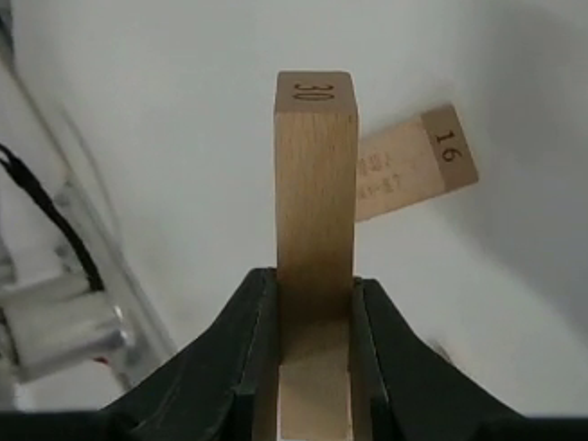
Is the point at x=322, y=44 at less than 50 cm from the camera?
yes
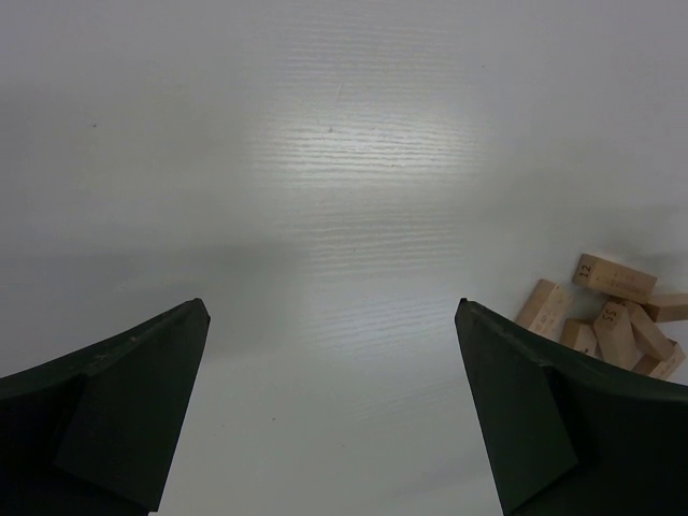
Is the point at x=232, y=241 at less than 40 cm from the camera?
yes
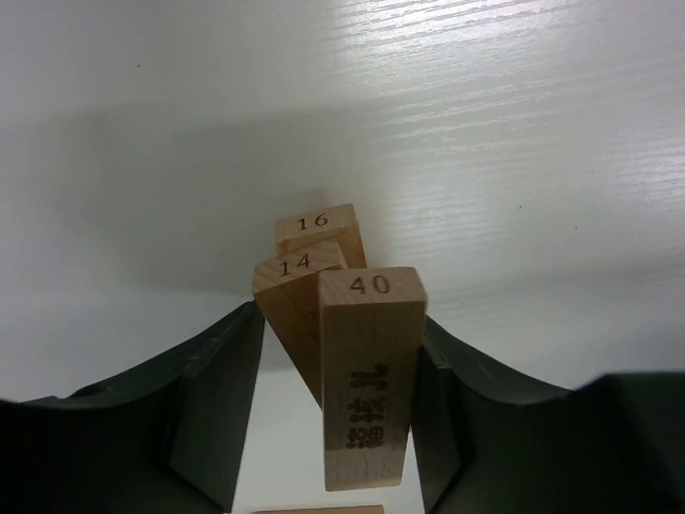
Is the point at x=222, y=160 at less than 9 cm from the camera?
no
